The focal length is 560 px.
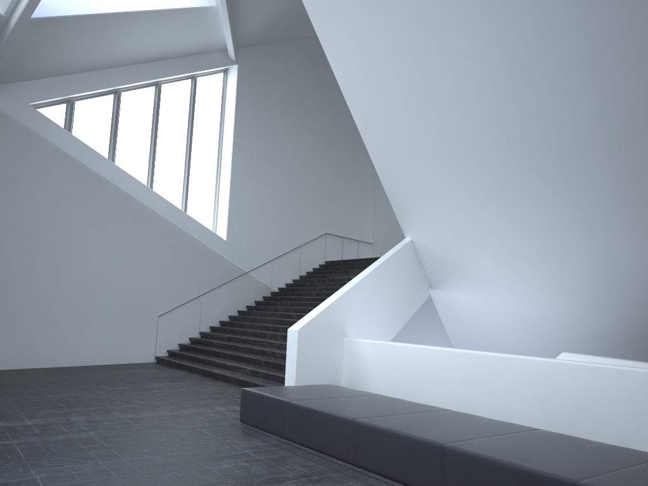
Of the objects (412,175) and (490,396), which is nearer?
(490,396)

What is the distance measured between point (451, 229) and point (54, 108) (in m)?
10.4

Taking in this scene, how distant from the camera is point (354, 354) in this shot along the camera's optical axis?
11.5 metres

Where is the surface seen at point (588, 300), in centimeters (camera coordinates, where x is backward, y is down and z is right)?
(-1175, 121, 554)

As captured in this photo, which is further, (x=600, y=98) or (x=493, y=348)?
(x=493, y=348)

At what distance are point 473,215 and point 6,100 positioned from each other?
10.8m

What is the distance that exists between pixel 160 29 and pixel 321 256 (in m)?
10.2

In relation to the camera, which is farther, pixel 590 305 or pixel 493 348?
pixel 493 348

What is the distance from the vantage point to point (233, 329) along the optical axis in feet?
52.0

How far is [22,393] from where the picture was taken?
9.46 metres

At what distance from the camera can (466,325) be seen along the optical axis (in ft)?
56.4

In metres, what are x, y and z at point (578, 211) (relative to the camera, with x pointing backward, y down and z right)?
(-9.96, -0.57, 4.51)

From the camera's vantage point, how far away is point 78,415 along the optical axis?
791 cm

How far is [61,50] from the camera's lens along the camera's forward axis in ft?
42.3

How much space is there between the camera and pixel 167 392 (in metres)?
10.3

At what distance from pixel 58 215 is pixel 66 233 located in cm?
48

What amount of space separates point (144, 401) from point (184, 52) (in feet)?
36.2

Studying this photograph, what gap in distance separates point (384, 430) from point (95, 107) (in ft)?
43.0

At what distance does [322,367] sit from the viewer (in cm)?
1097

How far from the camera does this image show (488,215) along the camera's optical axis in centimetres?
1199

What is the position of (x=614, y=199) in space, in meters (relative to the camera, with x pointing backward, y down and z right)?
(-9.14, -0.72, 4.74)

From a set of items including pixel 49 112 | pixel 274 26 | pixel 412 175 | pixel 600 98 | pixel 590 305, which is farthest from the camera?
pixel 274 26

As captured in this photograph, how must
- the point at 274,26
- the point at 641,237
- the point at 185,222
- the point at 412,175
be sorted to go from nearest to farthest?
the point at 641,237 < the point at 412,175 < the point at 185,222 < the point at 274,26
